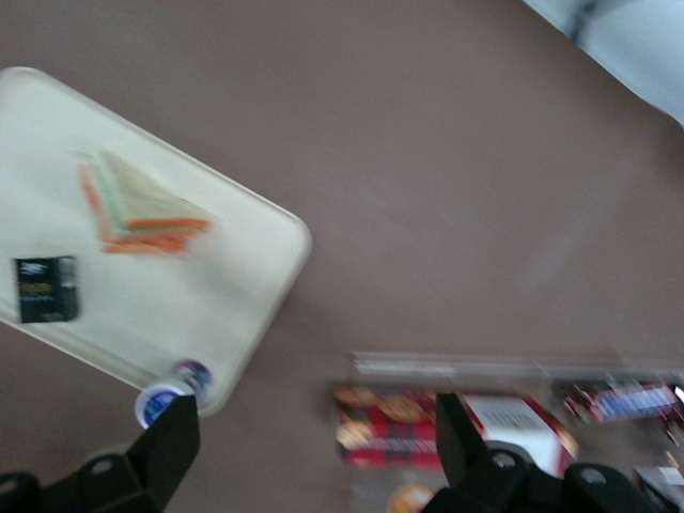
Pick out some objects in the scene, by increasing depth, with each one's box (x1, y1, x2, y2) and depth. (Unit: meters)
- red cookie box: [333, 385, 577, 476]; 0.399 m
- small black box: [15, 256, 79, 323]; 0.447 m
- wrapped sandwich: [79, 151, 211, 253]; 0.466 m
- white tray: [0, 68, 310, 415]; 0.480 m
- clear plastic bin: [348, 353, 684, 497]; 0.524 m

